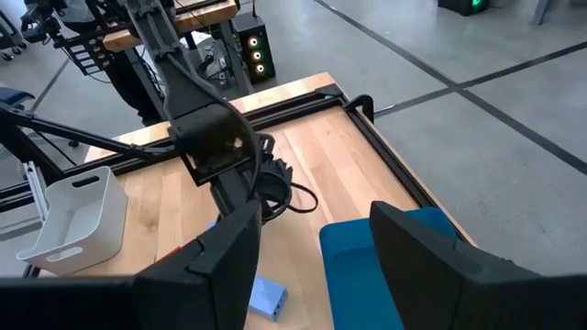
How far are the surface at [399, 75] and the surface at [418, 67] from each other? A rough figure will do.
Roughly 20 cm in a straight line.
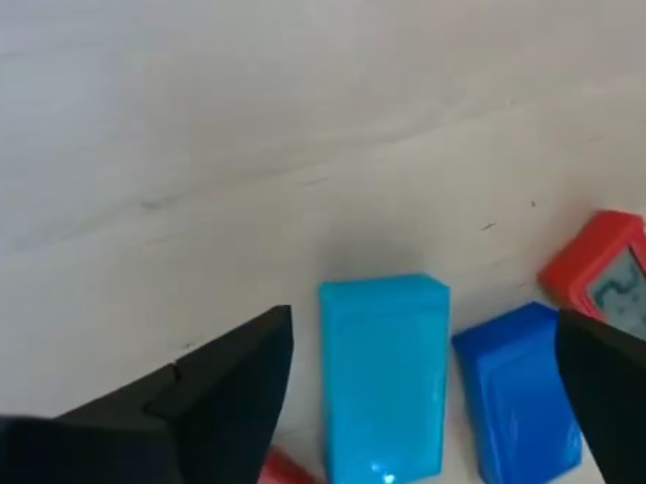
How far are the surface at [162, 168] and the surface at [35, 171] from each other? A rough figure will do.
Roughly 3 cm in a straight line.
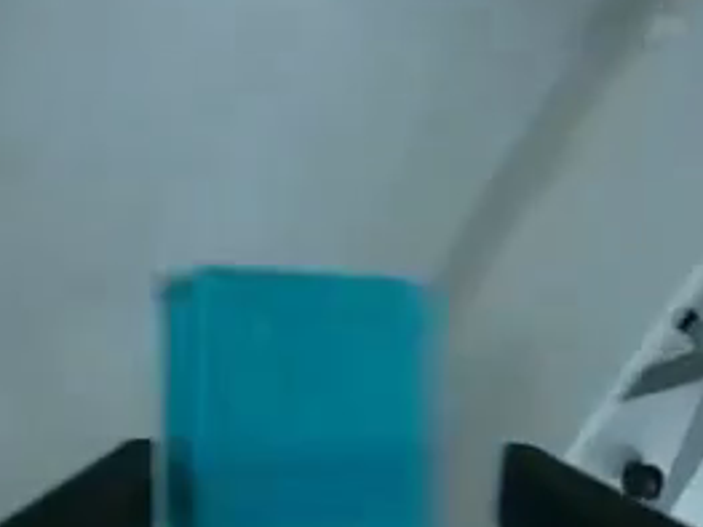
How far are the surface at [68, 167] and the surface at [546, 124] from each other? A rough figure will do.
Roughly 10 cm in a straight line.
